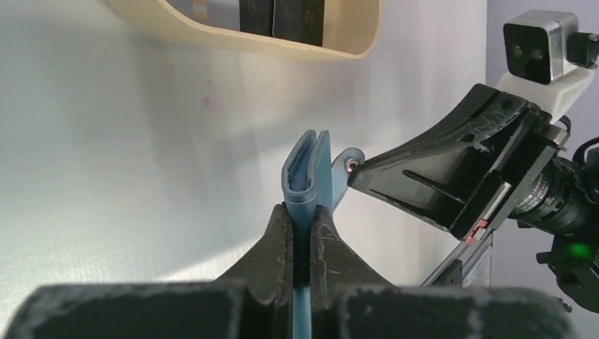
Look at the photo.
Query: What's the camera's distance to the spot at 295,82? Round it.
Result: About 11 in.
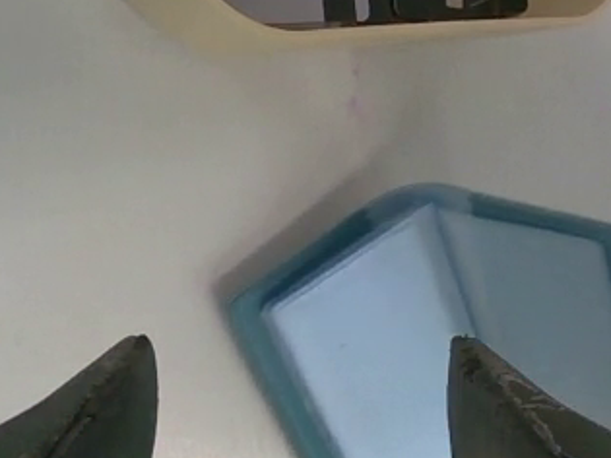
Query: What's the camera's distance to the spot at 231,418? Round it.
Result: About 10 in.
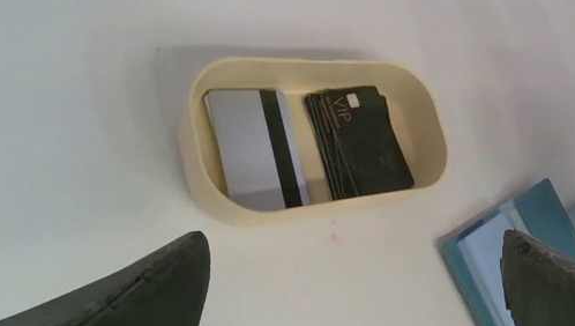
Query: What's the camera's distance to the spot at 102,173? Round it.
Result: About 12 in.
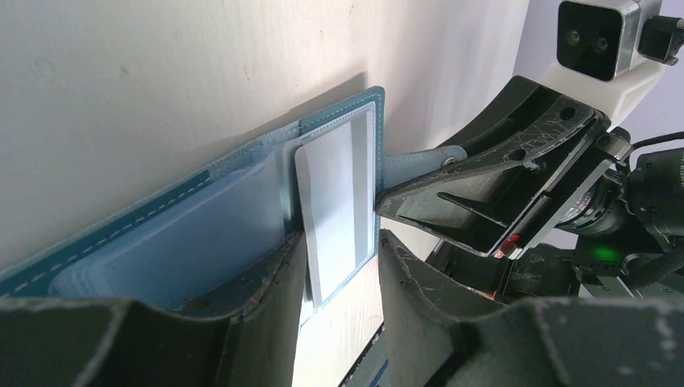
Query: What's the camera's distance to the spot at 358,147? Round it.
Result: About 6 in.
